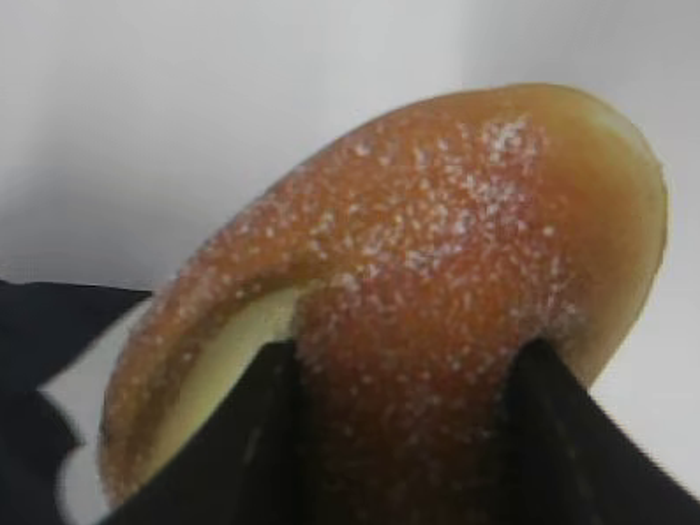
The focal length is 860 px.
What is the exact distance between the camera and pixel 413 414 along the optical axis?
0.353 ft

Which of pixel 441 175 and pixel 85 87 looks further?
pixel 85 87

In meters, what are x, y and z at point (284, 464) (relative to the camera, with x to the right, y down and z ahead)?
(-0.007, 0.022, 0.098)

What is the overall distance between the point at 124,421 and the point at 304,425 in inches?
1.21

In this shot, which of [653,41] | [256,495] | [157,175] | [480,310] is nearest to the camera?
[256,495]

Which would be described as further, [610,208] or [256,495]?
[610,208]

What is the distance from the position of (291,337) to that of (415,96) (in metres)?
0.26

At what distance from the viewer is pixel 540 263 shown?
11.1cm

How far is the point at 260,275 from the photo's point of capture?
114mm

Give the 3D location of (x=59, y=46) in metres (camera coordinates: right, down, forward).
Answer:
(-0.139, -0.104, 0.422)

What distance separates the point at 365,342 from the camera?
0.11 m

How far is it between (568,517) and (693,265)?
0.837 feet

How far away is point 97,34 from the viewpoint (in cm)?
41.5

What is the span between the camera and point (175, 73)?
0.40 m

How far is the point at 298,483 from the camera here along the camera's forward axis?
10.7 centimetres

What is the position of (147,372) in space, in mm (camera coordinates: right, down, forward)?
(-28, 15, 122)

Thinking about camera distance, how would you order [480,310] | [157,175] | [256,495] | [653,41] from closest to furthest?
[256,495], [480,310], [653,41], [157,175]

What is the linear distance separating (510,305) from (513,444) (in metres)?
0.02

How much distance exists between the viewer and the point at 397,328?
0.11m

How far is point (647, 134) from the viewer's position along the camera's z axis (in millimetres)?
318

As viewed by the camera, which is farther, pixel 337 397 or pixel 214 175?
pixel 214 175

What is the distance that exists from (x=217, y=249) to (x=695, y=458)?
245 mm

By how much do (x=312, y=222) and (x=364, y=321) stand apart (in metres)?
0.01
